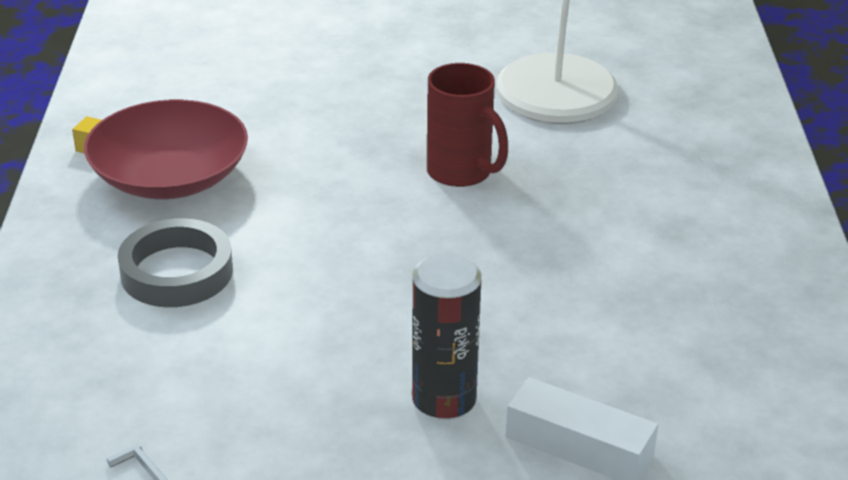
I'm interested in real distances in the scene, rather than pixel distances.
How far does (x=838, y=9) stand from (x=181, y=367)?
2.269 m

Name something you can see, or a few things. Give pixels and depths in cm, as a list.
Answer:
- can [445,335]: 113.8 cm
- mug [463,125]: 142.2 cm

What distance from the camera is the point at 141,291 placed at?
1.305 m

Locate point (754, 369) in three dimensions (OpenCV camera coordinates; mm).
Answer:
(278, 109, 1249)

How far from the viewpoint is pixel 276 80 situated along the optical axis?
5.338 ft

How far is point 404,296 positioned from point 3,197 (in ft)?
4.685

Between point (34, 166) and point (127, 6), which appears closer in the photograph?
point (34, 166)

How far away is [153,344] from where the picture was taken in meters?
1.268

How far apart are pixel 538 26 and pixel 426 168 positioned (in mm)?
330

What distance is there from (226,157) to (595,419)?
20.33 inches

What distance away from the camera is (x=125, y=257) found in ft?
4.353

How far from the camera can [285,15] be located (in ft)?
5.737

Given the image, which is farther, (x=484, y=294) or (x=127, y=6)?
(x=127, y=6)

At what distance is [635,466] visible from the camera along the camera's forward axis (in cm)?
112.6

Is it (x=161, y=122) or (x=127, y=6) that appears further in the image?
(x=127, y=6)

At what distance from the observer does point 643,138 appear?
1.539m

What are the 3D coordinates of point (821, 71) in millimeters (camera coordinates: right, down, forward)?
(786, -333, 2935)

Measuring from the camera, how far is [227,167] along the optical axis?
4.641 feet
